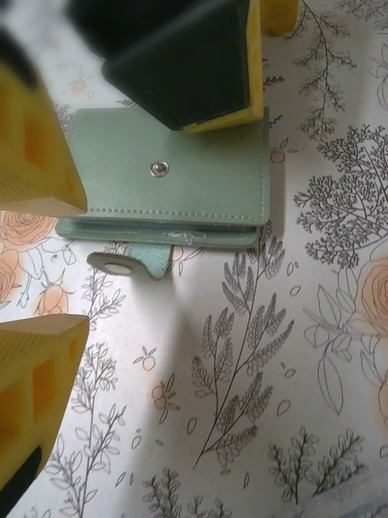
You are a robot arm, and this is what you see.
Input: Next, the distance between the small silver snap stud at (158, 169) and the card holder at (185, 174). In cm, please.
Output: 1.4
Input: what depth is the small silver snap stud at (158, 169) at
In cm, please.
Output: 15.0
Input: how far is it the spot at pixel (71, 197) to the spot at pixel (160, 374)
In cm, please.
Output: 8.6
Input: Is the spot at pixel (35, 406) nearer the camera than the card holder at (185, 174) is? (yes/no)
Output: yes
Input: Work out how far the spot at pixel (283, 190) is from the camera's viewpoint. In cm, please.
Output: 15.7
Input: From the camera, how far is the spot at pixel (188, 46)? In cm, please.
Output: 10.2
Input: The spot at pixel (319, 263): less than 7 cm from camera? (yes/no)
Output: no
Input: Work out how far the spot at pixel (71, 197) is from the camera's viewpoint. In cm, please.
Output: 7.9
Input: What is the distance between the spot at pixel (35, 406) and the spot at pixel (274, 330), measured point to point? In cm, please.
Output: 9.5
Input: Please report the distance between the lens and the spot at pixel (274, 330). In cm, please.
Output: 13.3
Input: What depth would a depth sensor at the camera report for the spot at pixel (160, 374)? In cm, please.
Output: 13.4
